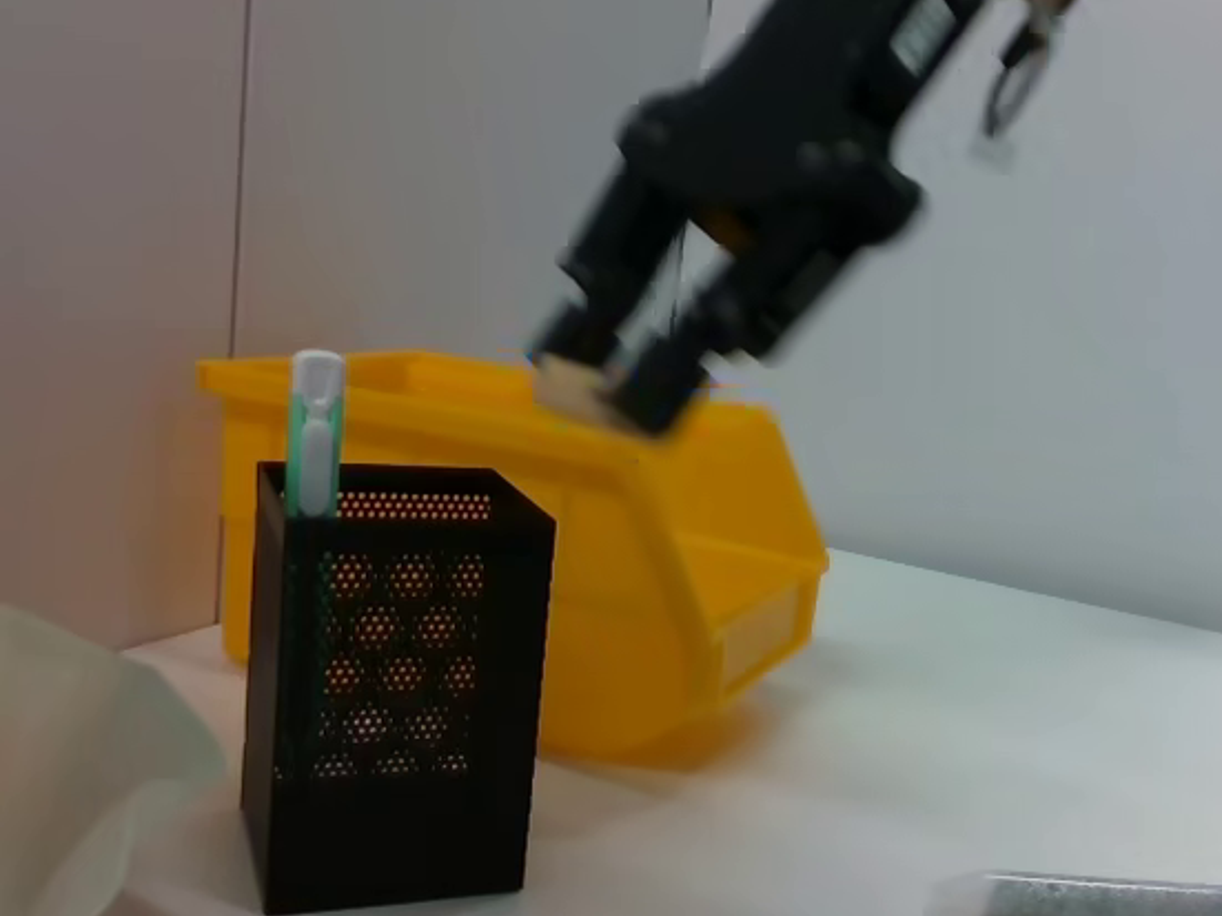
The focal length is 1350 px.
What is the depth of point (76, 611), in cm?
52.0
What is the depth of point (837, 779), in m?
0.50
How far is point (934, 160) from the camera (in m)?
0.84
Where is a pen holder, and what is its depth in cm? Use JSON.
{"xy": [395, 606], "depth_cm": 35.5}
